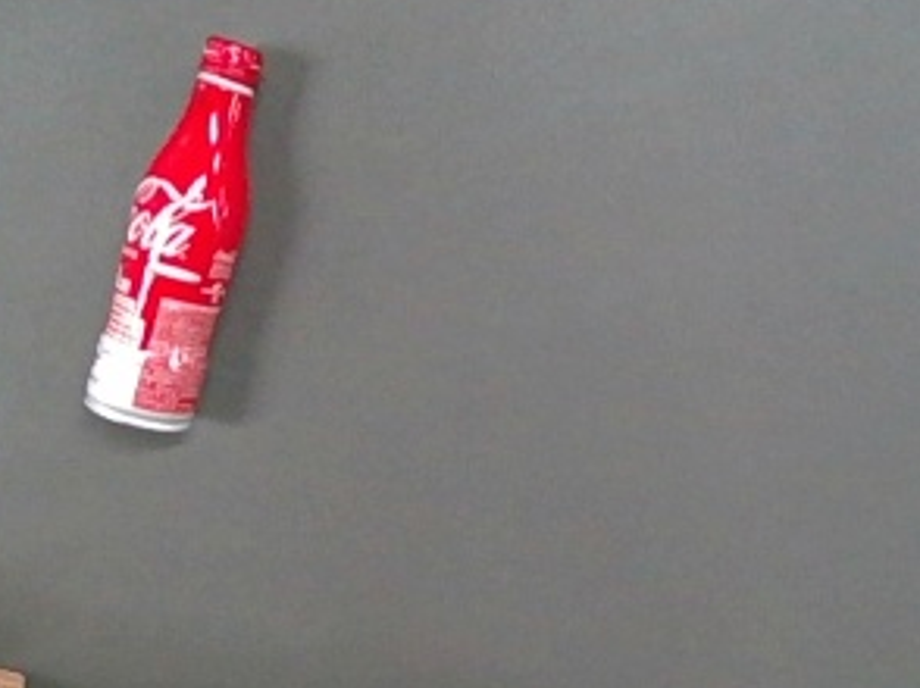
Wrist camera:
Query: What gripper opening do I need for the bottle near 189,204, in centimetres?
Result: Around 5.2 cm across.
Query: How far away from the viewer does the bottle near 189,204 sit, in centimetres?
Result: Somewhere near 56.2 cm.
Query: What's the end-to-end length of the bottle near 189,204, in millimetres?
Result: It measures roughly 188 mm.
